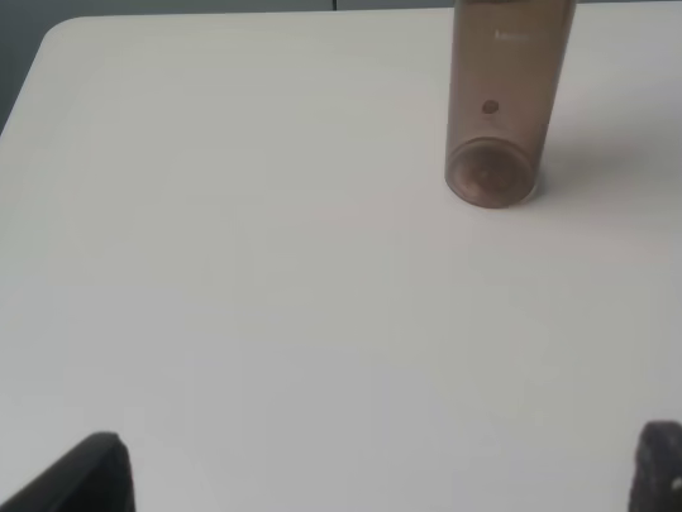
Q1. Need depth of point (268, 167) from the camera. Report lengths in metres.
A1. About 0.480 metres.

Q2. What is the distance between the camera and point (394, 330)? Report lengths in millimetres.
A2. The camera is 398 millimetres from point (394, 330).

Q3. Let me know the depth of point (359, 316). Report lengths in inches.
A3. Depth: 15.9 inches.

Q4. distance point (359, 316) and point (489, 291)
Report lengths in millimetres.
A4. Close to 71 millimetres.

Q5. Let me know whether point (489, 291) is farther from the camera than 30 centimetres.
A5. yes

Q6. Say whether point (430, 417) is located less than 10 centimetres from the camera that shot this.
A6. no

